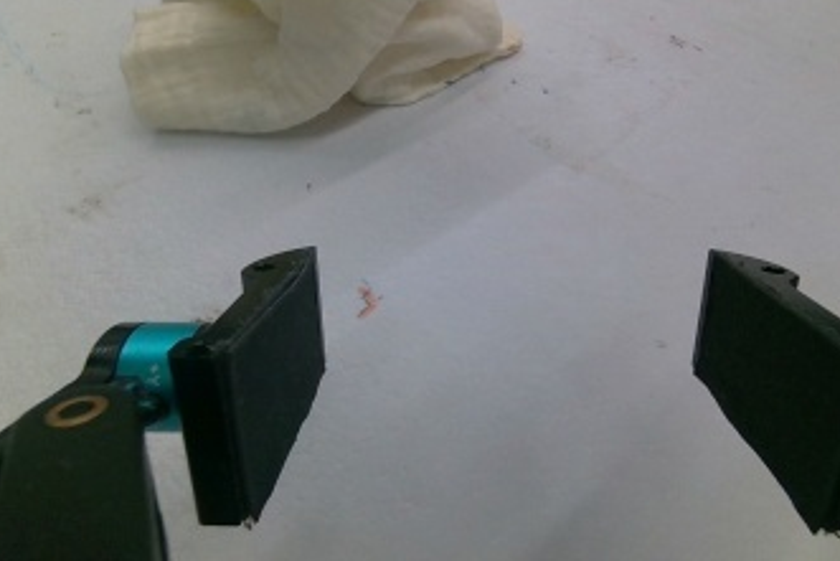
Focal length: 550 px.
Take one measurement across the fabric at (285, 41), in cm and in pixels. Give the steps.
Actual size ≈ 15.6 cm
Edge pixels: (130, 41), (518, 41)
Size in the image = 518 − 130 = 388 px
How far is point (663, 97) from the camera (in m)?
0.229
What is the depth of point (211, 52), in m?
0.198
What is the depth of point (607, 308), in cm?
16.3
